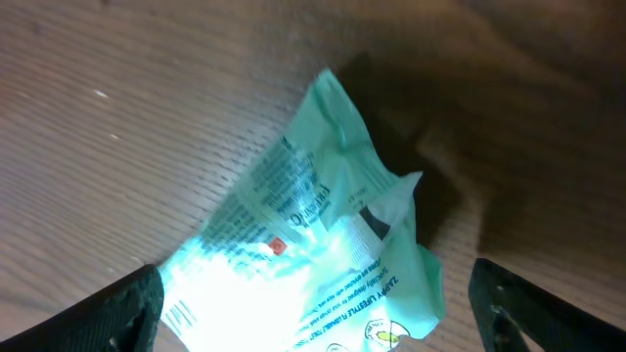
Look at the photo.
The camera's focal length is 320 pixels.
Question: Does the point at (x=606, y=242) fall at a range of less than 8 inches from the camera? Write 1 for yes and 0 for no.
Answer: 1

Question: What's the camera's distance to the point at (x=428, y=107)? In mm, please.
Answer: 98 millimeters

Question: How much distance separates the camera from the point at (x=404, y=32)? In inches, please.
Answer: 3.7 inches

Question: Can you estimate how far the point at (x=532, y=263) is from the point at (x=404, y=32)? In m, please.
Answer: 0.084 meters

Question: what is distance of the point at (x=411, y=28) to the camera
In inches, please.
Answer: 3.7 inches

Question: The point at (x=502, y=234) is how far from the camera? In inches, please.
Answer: 4.0 inches

